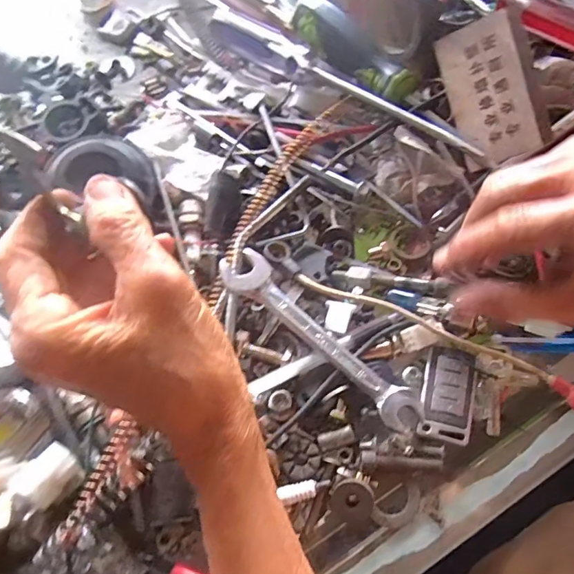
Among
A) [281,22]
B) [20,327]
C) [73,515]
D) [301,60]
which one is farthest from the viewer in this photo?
[281,22]

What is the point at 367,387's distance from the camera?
271mm

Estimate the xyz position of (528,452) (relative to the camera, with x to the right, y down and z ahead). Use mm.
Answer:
(148, 101, 270)

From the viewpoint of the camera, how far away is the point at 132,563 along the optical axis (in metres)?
0.247

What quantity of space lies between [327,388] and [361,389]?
20mm

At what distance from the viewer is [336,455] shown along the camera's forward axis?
269 millimetres

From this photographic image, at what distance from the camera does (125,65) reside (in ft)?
1.409

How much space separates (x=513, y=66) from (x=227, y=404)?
11.00 inches

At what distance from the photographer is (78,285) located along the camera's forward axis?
23.3 cm

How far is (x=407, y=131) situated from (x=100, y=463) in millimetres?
281

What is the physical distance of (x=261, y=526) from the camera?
201mm

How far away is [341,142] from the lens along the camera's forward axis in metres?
0.355

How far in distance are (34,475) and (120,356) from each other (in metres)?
0.111

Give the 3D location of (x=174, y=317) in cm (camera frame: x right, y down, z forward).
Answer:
(-4.4, 1.3, 19.2)

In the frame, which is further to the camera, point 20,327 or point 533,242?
point 533,242

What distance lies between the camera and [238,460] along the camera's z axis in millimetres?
196

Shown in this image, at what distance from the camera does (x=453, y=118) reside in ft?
1.073

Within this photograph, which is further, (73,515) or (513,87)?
(513,87)

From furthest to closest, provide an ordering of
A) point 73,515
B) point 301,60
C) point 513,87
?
point 301,60, point 513,87, point 73,515

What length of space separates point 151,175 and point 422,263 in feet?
0.621

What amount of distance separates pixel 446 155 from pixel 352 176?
0.065 m

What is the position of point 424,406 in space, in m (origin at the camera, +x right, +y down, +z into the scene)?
(0.082, 0.071, 0.269)
